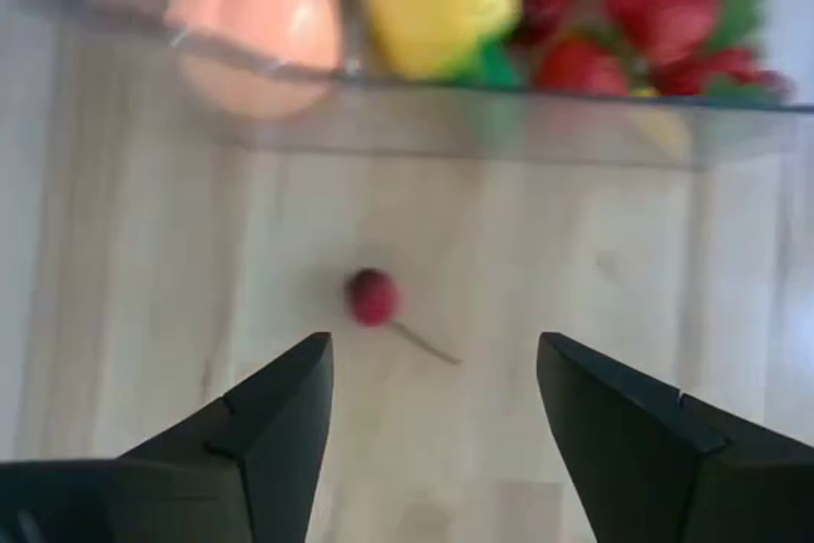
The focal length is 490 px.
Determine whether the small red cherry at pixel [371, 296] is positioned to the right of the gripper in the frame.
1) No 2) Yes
1) No
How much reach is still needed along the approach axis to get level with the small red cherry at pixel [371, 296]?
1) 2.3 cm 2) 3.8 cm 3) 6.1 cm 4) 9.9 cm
3) 6.1 cm
